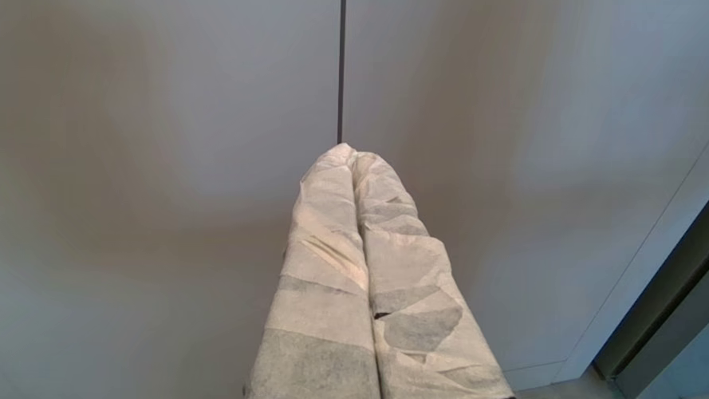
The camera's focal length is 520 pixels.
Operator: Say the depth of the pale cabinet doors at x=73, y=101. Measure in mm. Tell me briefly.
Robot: Depth: 418 millimeters.
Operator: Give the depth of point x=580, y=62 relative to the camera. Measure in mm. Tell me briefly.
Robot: The camera is 527 millimeters from point x=580, y=62.
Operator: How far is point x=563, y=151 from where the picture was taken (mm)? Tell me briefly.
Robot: Roughly 610 millimeters.
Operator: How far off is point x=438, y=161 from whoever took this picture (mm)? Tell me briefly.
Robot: Approximately 573 millimeters.
